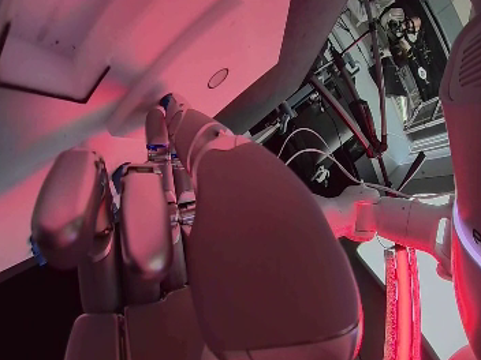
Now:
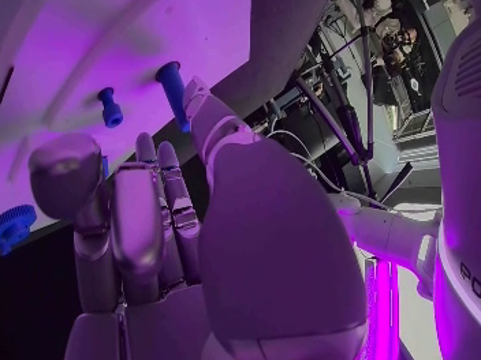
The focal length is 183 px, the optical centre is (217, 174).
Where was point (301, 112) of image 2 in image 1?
[312, 110]
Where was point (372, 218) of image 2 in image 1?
[391, 207]
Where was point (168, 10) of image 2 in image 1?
[230, 23]
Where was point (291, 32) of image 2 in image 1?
[312, 36]
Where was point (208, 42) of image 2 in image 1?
[251, 51]
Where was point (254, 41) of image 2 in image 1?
[283, 47]
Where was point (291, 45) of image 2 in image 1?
[310, 48]
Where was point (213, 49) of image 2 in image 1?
[253, 57]
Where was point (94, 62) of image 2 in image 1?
[165, 67]
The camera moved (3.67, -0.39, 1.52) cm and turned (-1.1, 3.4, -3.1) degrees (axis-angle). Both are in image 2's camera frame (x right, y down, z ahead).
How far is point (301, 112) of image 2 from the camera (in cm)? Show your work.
In image 1: (312, 110)
Lens distortion: too large to triangulate
Depth by eye: about 132.0 cm
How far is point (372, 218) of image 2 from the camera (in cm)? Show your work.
In image 1: (391, 207)
Lens distortion: too large to triangulate
Depth by eye: about 34.1 cm
